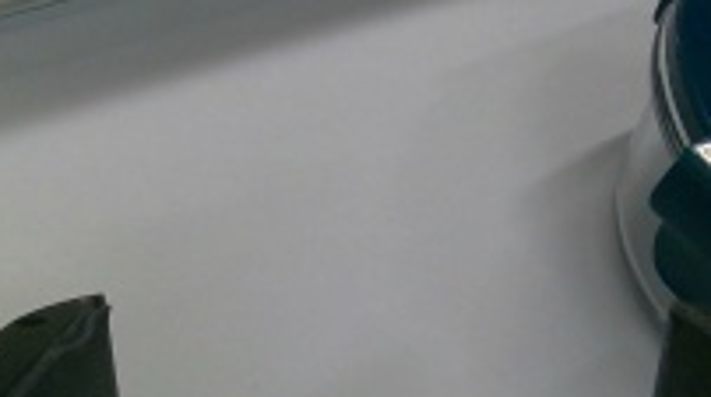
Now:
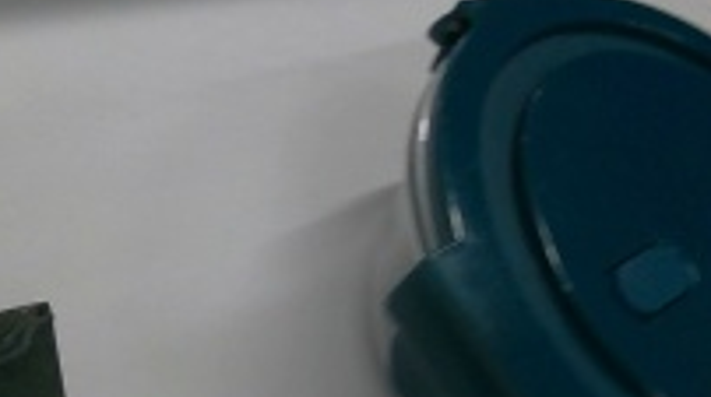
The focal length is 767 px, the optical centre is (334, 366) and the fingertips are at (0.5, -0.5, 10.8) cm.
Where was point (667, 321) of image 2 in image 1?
out of view
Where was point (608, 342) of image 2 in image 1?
out of view
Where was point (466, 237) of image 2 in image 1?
out of view
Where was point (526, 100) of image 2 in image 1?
out of view
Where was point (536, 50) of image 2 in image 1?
out of view
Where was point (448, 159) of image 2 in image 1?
[692, 72]
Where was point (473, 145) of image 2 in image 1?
out of view
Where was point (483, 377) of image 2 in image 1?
out of view
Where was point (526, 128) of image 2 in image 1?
out of view
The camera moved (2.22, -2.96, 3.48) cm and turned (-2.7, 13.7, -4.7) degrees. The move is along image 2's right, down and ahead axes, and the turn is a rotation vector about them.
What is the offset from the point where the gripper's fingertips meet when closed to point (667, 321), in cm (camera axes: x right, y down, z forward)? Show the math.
Same point in image 1: out of view, so can't triangulate
Depth by eye ~ 15.2 cm
Right of the camera = (x - centre x) * depth / focal length = (667 - 334) * 15.2 / 767 = 6.6 cm
Down from the camera = (y - centre y) * depth / focal length = (321 - 366) * 15.2 / 767 = -0.9 cm
Offset = (right, down, depth) - fingertips = (6.6, -0.9, 15.2) - (0.5, -0.5, 10.8) = (6.1, -0.4, 4.4) cm
If I closed now, would that point be between the fingertips? no
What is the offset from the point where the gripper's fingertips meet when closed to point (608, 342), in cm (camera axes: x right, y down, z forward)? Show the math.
Same point in image 1: out of view, so can't triangulate
Depth by eye ~ 14.3 cm
Right of the camera = (x - centre x) * depth / focal length = (608 - 334) * 14.3 / 767 = 5.1 cm
Down from the camera = (y - centre y) * depth / focal length = (342 - 366) * 14.3 / 767 = -0.4 cm
Offset = (right, down, depth) - fingertips = (5.1, -0.4, 14.3) - (0.5, -0.5, 10.8) = (4.6, 0.1, 3.5) cm
If I closed now, would that point be between the fingertips? no
